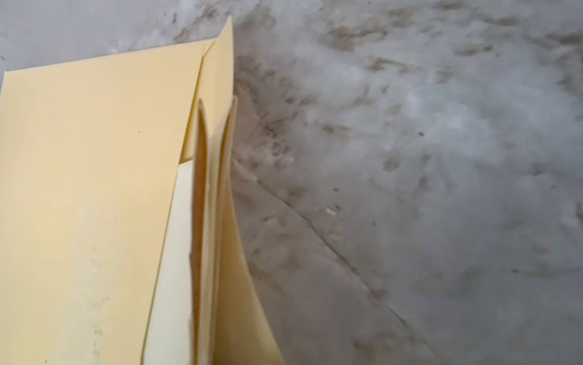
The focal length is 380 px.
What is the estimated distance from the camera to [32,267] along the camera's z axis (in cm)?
13.4

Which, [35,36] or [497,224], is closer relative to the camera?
[497,224]

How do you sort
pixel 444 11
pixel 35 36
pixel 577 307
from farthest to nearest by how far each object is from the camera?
pixel 35 36
pixel 444 11
pixel 577 307

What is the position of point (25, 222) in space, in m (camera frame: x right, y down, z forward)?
(-0.111, 0.016, 0.139)

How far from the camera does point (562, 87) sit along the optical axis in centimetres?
13.0

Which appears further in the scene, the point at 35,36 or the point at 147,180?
the point at 35,36

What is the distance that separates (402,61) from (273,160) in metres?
0.051

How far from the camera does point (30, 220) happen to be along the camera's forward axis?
139mm

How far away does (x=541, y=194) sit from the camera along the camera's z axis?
12.4 cm

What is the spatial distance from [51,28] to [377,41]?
145 mm

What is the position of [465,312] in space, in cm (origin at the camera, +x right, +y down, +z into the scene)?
(4.4, 3.3, 11.9)

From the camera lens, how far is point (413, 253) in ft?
0.404

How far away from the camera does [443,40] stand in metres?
0.137

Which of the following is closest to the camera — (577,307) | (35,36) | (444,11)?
(577,307)

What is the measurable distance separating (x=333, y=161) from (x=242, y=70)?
0.153ft

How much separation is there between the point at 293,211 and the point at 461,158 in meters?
0.050

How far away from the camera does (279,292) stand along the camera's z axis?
0.124 metres

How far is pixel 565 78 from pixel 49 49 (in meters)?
0.192

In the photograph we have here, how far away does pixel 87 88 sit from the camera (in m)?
0.150

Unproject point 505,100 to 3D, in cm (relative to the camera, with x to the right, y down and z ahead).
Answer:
(5.9, -2.3, 13.1)

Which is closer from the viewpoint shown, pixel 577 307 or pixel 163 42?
pixel 577 307

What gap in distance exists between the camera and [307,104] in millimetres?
137

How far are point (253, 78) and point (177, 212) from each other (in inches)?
2.13
